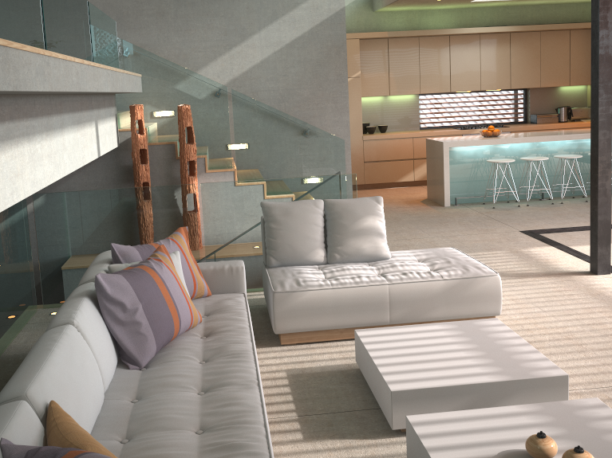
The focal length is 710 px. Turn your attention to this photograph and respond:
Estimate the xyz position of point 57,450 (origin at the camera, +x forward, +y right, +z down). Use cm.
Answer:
(200, -70, 62)

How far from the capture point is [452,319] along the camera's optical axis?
4.95 m

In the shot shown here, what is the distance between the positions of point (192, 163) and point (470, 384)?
16.2 ft

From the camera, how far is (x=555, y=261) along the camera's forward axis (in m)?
6.70

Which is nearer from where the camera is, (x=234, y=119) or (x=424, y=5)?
(x=234, y=119)

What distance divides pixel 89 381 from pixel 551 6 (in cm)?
1150

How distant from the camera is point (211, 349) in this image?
3709 mm

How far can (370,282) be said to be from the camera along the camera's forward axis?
15.8 ft

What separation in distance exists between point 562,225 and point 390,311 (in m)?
4.21

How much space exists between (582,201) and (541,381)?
6.81m

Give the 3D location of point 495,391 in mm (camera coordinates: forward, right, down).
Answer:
(3562, 928, 796)

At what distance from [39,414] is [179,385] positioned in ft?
3.06

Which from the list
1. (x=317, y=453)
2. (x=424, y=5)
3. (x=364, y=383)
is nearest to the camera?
(x=317, y=453)

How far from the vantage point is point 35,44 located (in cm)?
389

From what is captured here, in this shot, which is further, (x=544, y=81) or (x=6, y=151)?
(x=544, y=81)

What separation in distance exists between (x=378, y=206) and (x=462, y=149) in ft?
15.7

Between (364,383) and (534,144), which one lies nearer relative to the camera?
(364,383)

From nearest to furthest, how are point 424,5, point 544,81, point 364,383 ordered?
1. point 364,383
2. point 424,5
3. point 544,81

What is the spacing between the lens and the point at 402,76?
38.3ft

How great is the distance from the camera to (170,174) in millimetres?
7853

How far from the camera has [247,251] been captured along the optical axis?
6050 mm

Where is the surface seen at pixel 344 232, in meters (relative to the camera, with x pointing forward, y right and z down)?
(5.38, 0.29, 0.03)

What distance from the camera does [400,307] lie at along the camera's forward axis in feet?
15.9
